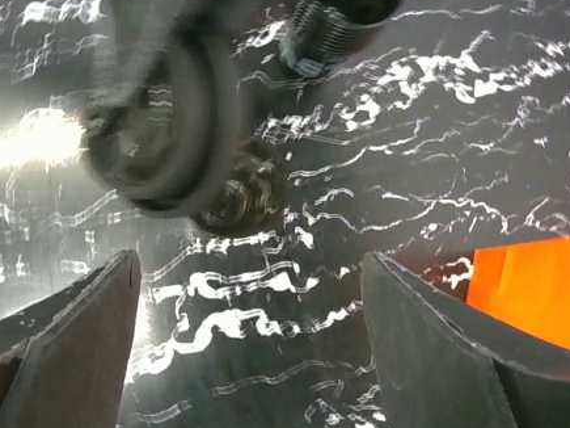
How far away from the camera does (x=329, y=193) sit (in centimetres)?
51.1

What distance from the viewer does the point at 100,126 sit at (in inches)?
8.22

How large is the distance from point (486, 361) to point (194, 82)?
0.15 m

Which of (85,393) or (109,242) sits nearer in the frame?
(85,393)

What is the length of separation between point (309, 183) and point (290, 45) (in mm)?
132

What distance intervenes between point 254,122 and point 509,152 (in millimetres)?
277

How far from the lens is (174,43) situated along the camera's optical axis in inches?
7.57

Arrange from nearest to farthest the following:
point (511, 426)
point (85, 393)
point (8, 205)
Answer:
1. point (511, 426)
2. point (85, 393)
3. point (8, 205)

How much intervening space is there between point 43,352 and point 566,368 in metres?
0.07

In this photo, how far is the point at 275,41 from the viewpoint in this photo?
1.704ft

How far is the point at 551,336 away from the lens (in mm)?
404

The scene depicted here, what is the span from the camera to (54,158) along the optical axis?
18.09 inches

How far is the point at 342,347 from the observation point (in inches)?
19.46

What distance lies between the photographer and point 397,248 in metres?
0.52

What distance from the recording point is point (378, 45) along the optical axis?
1.786ft

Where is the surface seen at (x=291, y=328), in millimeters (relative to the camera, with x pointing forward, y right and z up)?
(486, 5, -107)

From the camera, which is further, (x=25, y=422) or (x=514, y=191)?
(x=514, y=191)

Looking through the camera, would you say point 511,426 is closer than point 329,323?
Yes

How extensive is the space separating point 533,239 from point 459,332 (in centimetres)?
51.9

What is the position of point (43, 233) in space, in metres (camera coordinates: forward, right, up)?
(0.450, -0.217, -0.017)

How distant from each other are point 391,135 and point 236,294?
0.23 meters

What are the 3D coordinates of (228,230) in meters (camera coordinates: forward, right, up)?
(0.485, -0.054, -0.015)

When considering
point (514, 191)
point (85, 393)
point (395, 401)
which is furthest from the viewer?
point (514, 191)
